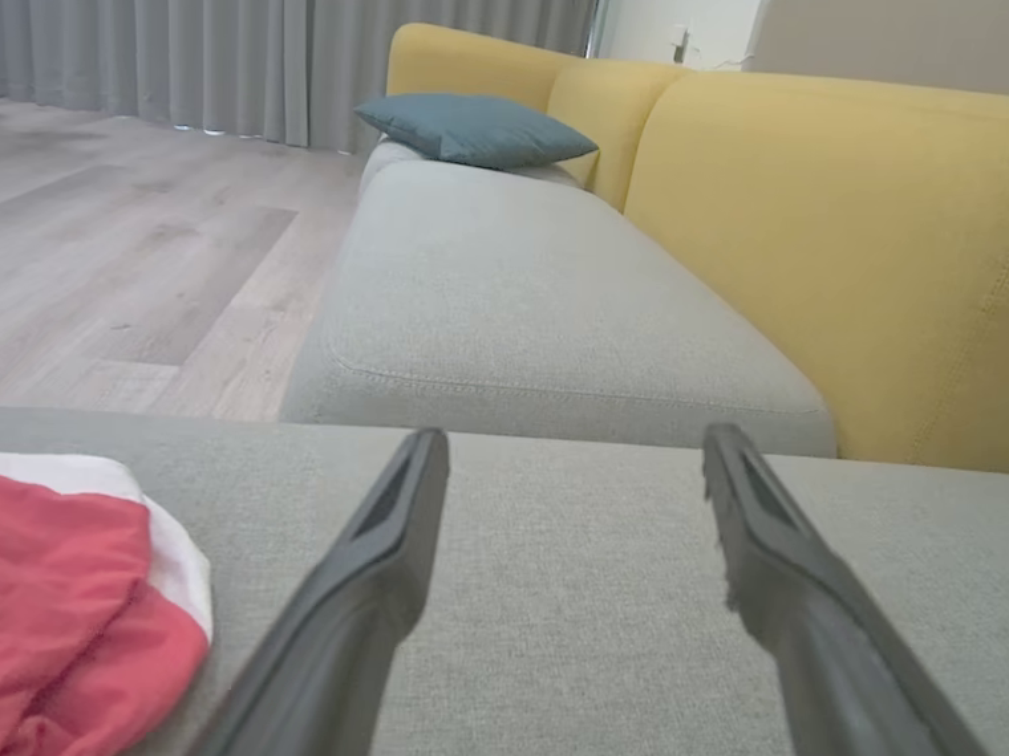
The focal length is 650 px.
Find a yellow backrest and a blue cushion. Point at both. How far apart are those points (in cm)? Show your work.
Yellow backrest: at (963, 243), depth: about 61.8 cm
Blue cushion: at (473, 130), depth: about 156.9 cm
Offset in the image plane: about 78.6 cm
Depth offset = 156.9 - 61.8 = 95.1 cm
Total distance = sqrt(offset in the image plane^2 + depth offset^2) = sqrt(78.6^2 + 95.1^2) = 123.4 cm
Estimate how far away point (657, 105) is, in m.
1.516
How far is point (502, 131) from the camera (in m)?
1.605
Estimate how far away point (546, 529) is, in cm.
33.8
